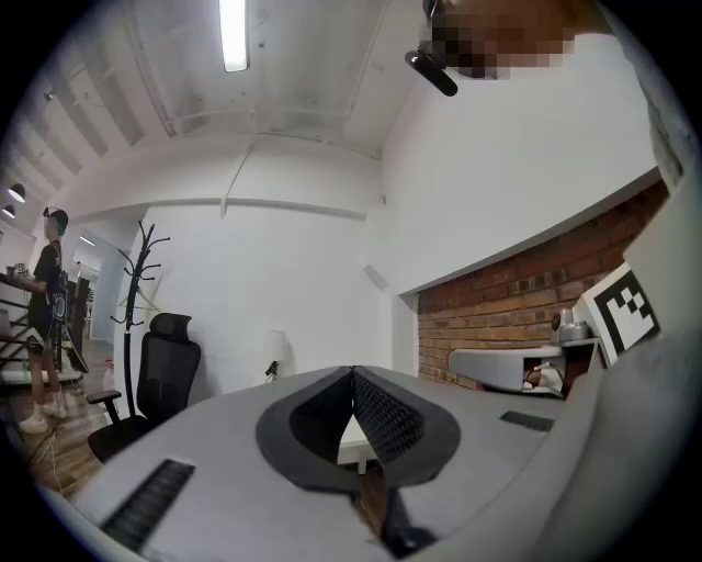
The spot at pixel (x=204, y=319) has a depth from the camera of 1.0 m.
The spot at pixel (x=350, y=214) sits 1.5 m from the camera.
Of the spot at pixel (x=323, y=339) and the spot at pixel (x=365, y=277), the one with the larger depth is the spot at pixel (x=365, y=277).
